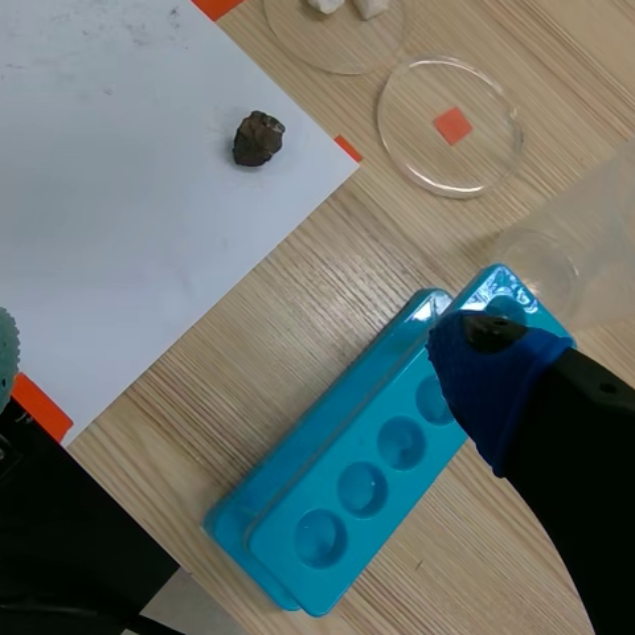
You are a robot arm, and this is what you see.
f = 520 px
Would you mind estimating how wide the small dark stone is? -> About 24 mm.
How far is the white slab from where the picture was taken? -> Roughly 256 mm.
Any idea how far the white slab at (x=37, y=166) is from the small dark stone at (x=258, y=139)? -> Best guess: 111 mm.
